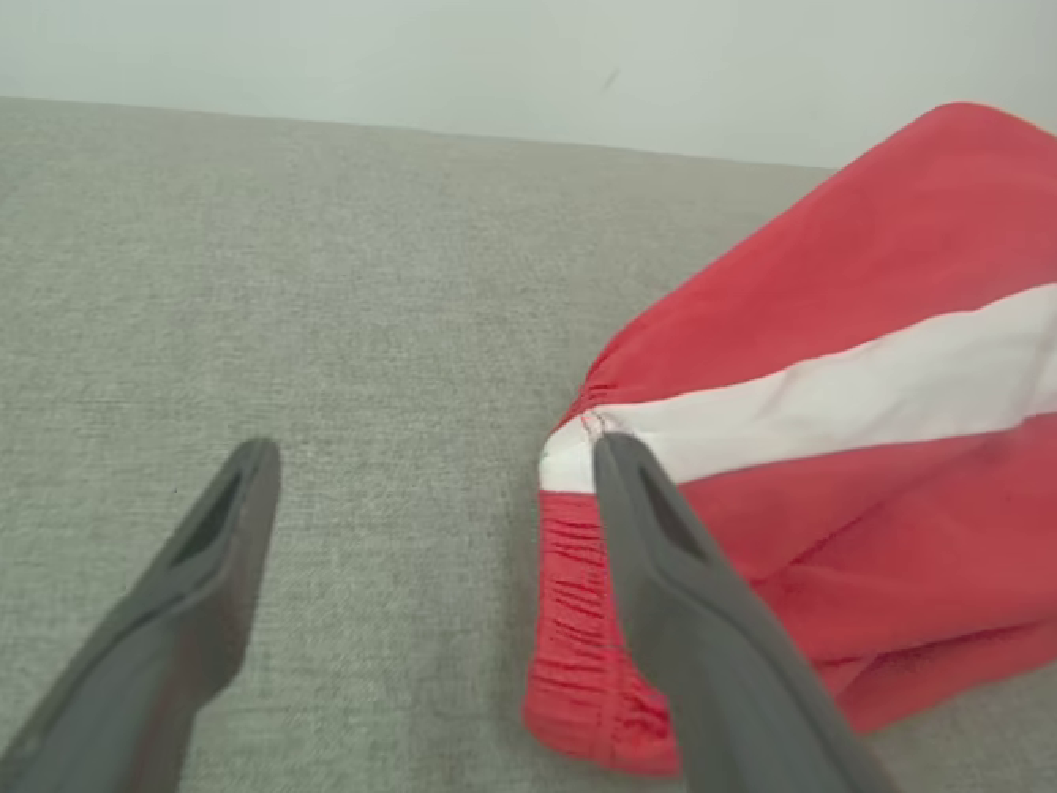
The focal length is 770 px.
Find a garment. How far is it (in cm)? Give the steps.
Position in the image: (945, 394)
Edge pixels: (769, 223), (980, 682)
Span in pixels = sqrt((980 - 769)**2 + (682 - 223)**2) = 505 px
Physical span ~ 12.8 cm
Distance from the camera = focal length * physical span / span in pixels = 770 * 12.8 / 505 = 19.5 cm
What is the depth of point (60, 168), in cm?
31.6
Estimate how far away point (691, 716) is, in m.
0.078
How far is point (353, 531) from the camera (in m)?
0.193
